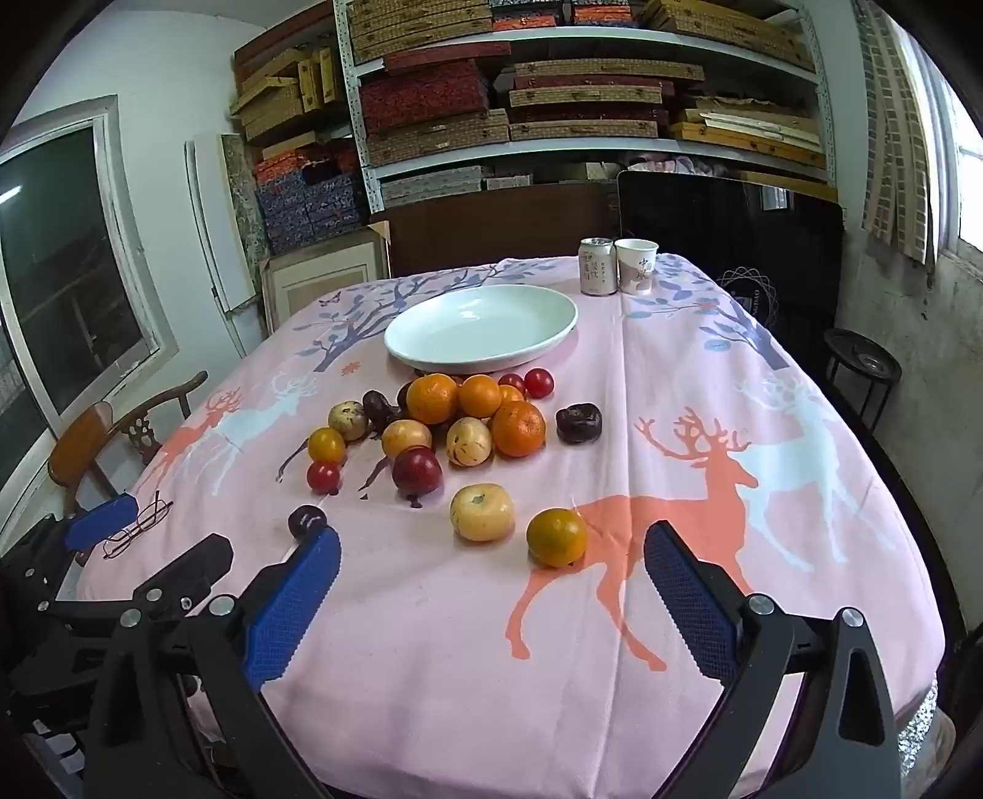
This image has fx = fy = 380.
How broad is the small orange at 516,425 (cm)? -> 4.4 centimetres
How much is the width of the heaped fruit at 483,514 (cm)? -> 4.2 centimetres
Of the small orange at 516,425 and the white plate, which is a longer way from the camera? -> the white plate
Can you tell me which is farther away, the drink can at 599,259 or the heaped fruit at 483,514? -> the drink can
